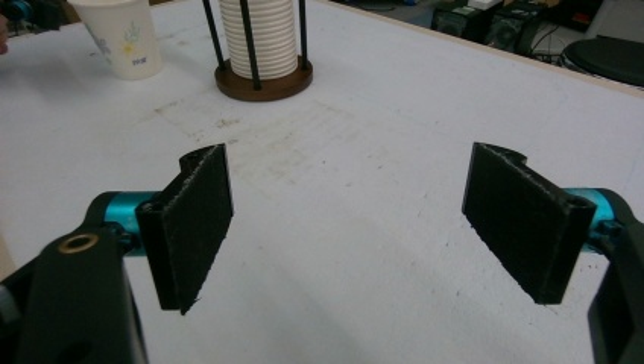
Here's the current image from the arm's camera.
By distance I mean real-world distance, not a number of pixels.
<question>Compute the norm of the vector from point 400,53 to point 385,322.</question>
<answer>approximately 34.6cm</answer>
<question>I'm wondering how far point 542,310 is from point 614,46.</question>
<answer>approximately 115.2cm</answer>
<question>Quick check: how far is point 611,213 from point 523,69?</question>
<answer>approximately 37.7cm</answer>
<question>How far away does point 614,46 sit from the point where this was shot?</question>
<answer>approximately 94.3cm</answer>
